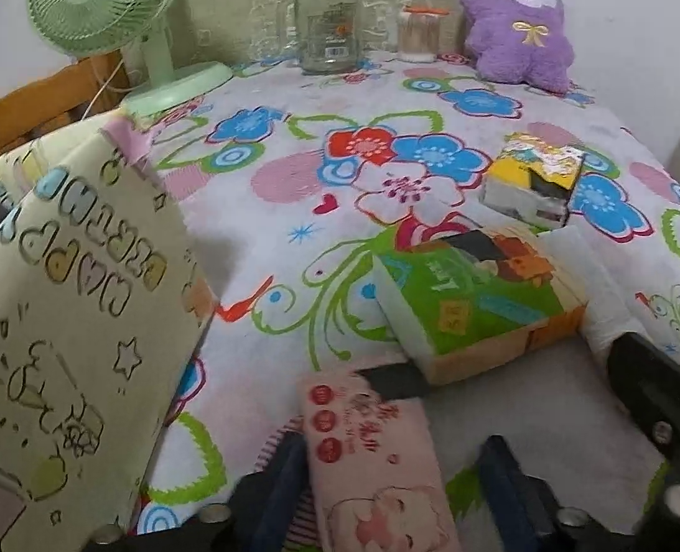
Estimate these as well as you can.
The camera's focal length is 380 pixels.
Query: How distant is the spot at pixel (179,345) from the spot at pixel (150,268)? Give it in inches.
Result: The 3D distance between the spot at pixel (150,268) and the spot at pixel (179,345) comes to 1.4in.
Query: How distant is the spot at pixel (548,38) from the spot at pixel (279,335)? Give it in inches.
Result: The 3D distance between the spot at pixel (279,335) and the spot at pixel (548,38) comes to 17.9in.
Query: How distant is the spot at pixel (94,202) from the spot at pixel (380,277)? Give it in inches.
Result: The 3D distance between the spot at pixel (380,277) and the spot at pixel (94,202) comes to 4.0in.
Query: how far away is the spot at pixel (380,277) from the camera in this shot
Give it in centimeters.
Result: The spot at pixel (380,277) has a depth from the camera of 14.2cm.
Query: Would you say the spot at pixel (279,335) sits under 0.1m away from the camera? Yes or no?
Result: no
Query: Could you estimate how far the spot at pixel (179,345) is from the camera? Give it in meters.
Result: Looking through the camera, the spot at pixel (179,345) is about 0.138m away.
